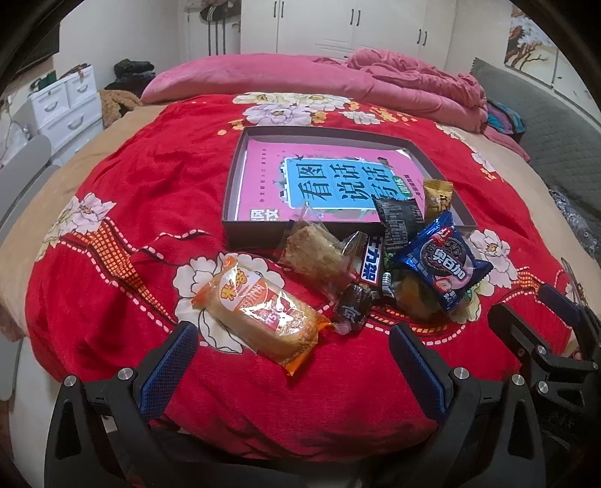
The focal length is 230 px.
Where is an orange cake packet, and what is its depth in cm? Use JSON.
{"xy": [262, 319], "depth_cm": 15.5}
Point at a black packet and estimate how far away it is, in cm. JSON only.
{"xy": [397, 222], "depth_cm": 18.9}
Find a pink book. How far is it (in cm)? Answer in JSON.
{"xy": [262, 176], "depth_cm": 29.1}
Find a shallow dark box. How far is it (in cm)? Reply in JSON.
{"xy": [233, 229], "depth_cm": 20.3}
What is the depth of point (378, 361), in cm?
16.6
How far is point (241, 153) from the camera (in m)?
0.304
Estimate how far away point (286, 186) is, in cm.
28.2
